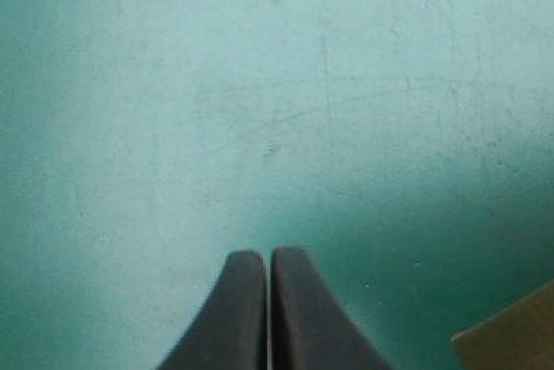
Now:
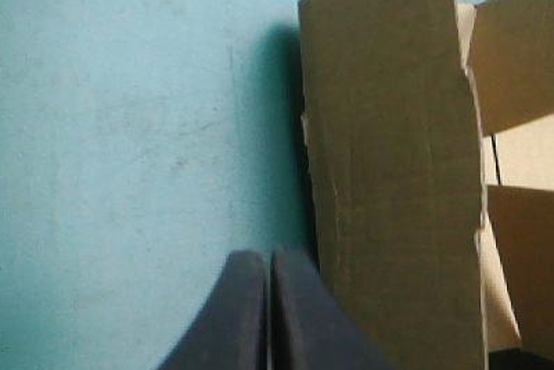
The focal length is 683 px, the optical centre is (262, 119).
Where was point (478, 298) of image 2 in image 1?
moved
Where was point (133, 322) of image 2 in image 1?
hidden
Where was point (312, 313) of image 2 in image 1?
on the gripper
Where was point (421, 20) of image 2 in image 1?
moved
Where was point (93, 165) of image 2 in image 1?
[191, 148]
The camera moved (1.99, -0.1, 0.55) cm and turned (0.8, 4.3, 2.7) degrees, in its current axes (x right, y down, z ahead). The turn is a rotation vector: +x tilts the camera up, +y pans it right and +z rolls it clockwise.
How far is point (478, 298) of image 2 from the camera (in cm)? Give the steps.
Same point in image 1: it moved, so can't triangulate
Estimated depth ≈ 24.4 cm
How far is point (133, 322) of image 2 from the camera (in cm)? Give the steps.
Same point in image 1: hidden, so can't triangulate
Estimated depth ≈ 30.0 cm
